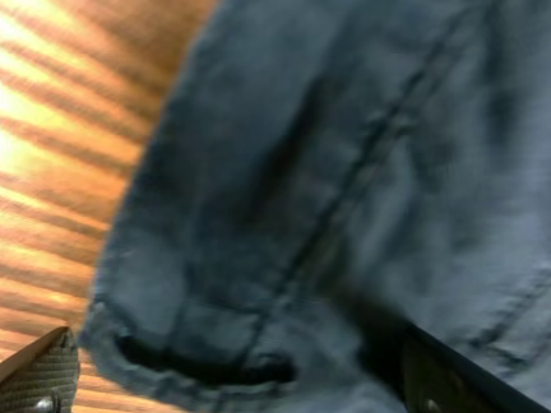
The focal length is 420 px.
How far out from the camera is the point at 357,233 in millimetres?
73

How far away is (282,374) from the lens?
0.274 ft

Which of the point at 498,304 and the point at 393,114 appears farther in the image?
the point at 498,304

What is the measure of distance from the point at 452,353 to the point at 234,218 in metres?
0.050

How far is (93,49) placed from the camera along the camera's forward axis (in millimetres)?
63

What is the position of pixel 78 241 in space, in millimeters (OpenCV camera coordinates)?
(-40, 7, 82)

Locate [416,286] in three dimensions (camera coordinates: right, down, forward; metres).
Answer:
(0.026, 0.015, 0.081)

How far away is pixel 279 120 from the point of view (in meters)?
0.062

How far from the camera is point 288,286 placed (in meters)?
0.076

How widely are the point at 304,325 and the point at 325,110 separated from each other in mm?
41

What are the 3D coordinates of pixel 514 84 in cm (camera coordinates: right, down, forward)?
(3.6, -1.9, 6.6)

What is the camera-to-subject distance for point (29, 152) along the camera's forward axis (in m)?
0.069

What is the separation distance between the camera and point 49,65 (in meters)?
0.063

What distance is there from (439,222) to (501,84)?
24 millimetres

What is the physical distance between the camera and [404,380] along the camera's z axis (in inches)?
3.78

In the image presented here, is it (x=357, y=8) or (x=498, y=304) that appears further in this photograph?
(x=498, y=304)

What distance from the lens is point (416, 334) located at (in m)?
0.092

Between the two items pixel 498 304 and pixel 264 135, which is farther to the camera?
pixel 498 304

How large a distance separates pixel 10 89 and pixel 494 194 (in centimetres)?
8.3

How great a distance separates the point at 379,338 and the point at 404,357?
0.014 metres
